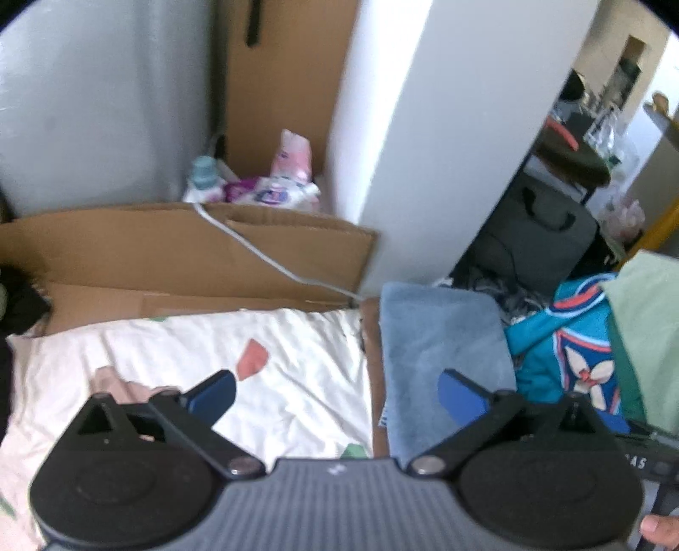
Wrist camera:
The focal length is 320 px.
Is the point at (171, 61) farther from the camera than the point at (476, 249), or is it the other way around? Probably the point at (476, 249).
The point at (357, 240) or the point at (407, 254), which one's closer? The point at (357, 240) is nearer the lens.
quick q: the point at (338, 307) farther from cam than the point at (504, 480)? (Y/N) Y
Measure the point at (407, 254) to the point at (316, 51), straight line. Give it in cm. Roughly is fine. They're about 45 centimeters apart.
